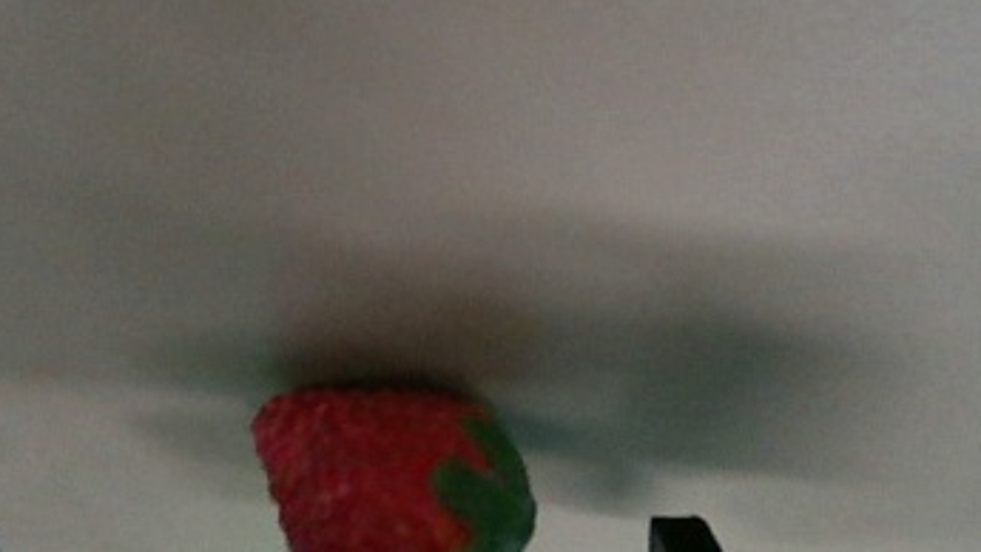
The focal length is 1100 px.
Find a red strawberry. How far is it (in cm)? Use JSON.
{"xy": [402, 493], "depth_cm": 13.5}
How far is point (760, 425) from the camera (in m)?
0.142
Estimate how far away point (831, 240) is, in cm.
11.9
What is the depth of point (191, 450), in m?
0.162
